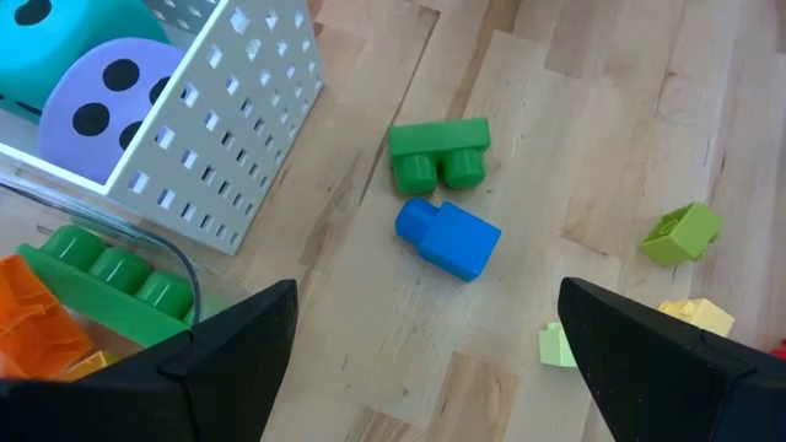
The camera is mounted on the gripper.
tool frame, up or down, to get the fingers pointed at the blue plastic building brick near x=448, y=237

down

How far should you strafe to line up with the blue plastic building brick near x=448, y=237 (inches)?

right 0.8 inches

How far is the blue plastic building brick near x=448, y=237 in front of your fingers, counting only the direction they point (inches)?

4.6 inches

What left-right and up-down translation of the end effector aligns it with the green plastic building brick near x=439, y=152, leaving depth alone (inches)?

right 0.6 inches / up 0.5 inches

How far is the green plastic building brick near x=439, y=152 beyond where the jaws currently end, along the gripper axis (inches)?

5.9 inches

